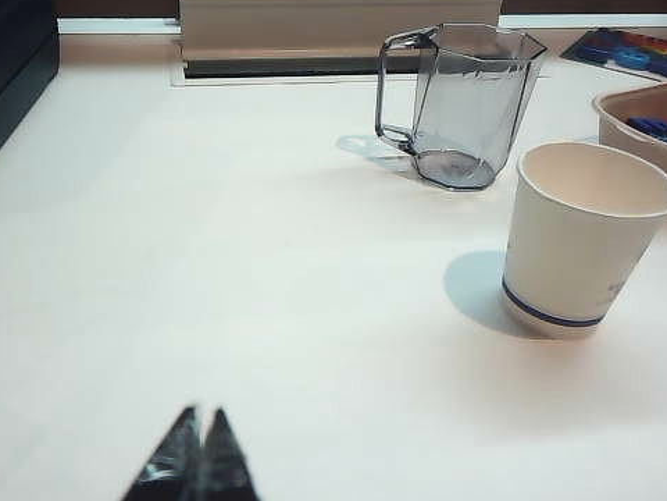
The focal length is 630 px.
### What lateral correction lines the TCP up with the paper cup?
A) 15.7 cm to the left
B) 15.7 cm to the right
B

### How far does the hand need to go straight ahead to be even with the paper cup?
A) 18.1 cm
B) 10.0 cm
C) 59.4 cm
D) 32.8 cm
A

